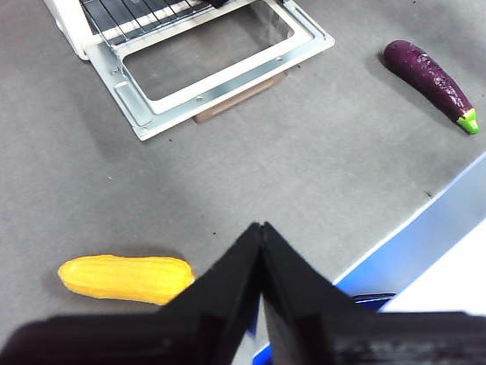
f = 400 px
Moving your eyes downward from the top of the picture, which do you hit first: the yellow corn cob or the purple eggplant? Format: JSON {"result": "the purple eggplant"}
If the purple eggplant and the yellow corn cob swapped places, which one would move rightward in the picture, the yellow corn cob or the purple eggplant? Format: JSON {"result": "the yellow corn cob"}
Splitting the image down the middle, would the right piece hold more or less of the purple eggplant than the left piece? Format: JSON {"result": "more"}
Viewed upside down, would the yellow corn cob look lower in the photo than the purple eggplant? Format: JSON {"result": "no"}
